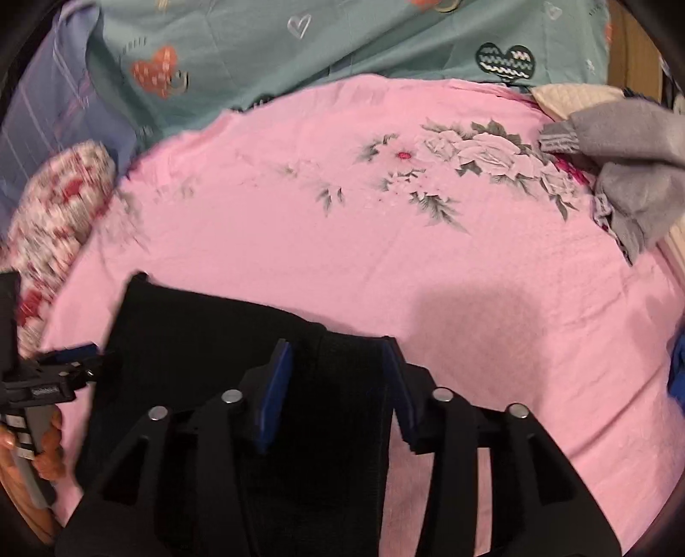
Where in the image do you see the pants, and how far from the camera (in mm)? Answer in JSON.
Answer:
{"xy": [205, 342], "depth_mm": 169}

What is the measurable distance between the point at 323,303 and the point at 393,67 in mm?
472

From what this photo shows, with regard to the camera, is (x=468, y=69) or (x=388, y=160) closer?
(x=388, y=160)

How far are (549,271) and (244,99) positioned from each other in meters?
0.60

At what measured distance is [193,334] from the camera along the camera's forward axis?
17.5 centimetres

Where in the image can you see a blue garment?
[676,368]

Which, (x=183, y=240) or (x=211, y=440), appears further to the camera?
(x=183, y=240)

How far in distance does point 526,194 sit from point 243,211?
320 millimetres

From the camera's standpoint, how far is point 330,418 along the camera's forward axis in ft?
0.41

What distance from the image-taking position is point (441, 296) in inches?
7.13

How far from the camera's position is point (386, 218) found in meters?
0.23

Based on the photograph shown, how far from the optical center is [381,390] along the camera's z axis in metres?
0.13

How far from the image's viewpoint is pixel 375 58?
14.33 inches

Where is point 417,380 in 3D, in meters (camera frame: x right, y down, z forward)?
(0.028, 0.036, 0.087)

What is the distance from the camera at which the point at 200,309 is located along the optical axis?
0.612ft

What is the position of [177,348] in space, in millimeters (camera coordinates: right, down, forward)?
(-125, 54, 171)

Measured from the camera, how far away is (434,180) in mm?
252

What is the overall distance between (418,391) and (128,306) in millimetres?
273

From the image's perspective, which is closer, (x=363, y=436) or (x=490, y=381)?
(x=363, y=436)

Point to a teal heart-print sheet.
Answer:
(342,38)
